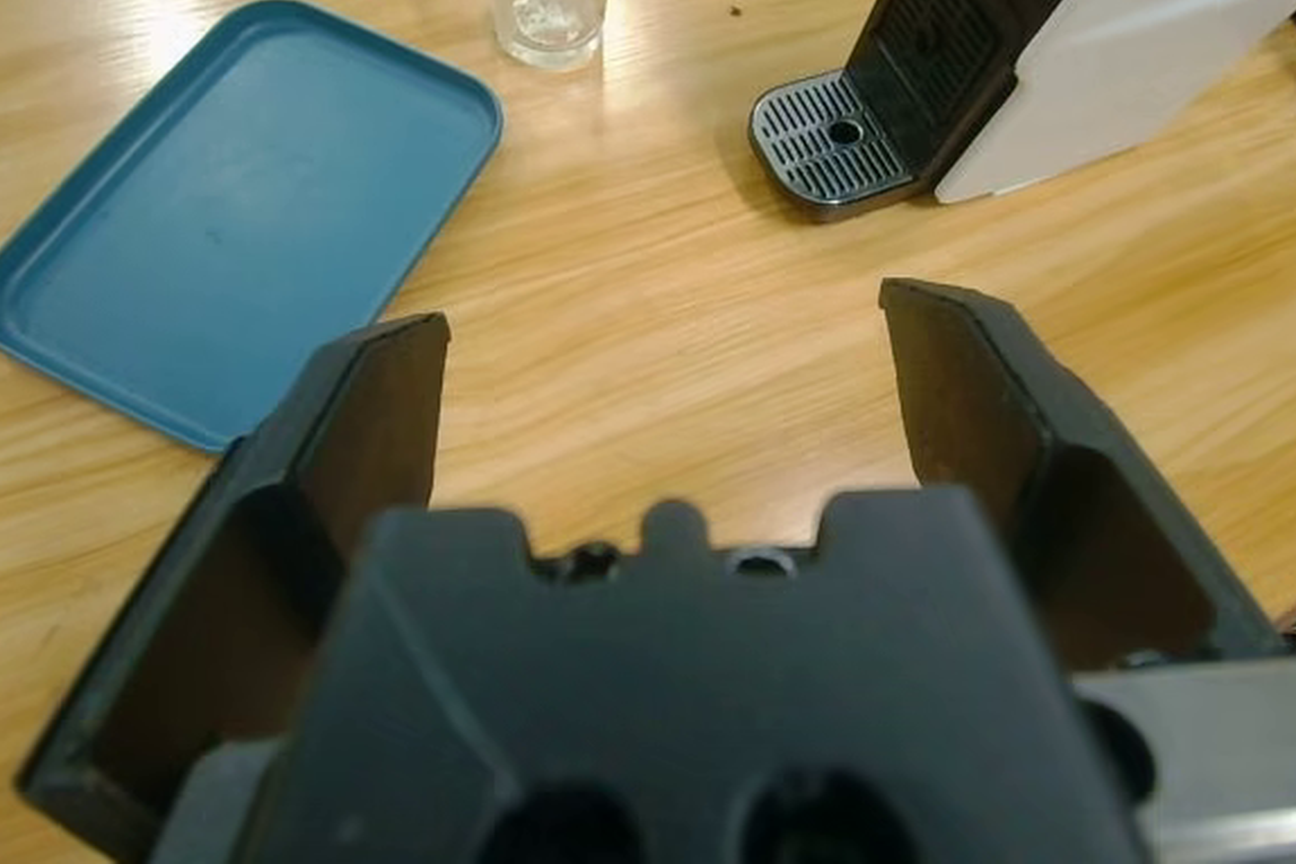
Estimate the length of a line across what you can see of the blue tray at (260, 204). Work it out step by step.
True size ≈ 24.1 cm
Edge pixels: (82, 392), (409, 50)
Size in pixels = √((409 − 82)² + (392 − 50)²) = 473 px
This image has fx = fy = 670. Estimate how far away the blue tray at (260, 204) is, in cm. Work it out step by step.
Depth = focal length × true size / size in pixels = 670 × 24.1 / 473 = 34.1 cm
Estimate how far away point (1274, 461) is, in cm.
36.5
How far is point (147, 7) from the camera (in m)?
0.38
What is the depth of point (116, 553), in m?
0.28
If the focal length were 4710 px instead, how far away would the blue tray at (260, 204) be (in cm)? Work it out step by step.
Depth = focal length × true size / size in pixels = 4710 × 24.1 / 473 = 240.0 cm
